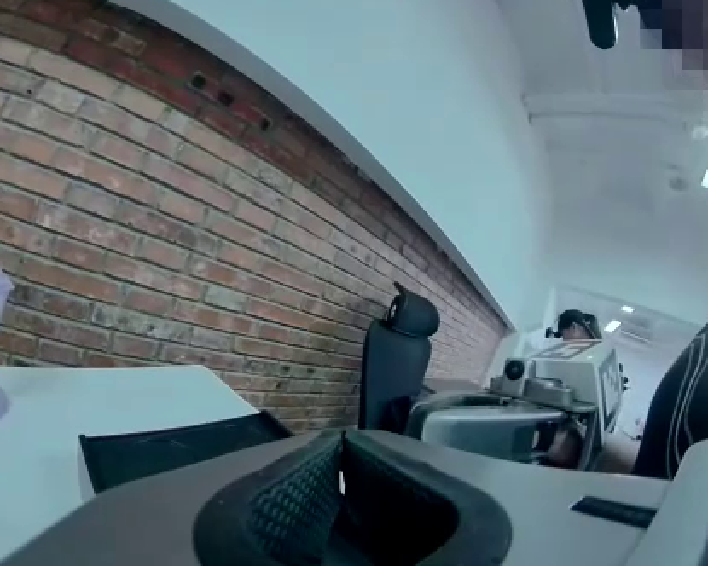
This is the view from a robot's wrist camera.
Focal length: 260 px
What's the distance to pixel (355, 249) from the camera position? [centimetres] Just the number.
90.0
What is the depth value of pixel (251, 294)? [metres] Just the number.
0.668
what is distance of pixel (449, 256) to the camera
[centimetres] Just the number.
126.1
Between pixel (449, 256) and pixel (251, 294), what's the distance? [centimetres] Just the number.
97.5
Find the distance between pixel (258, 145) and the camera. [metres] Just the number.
0.597
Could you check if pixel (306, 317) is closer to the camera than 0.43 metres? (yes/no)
No.
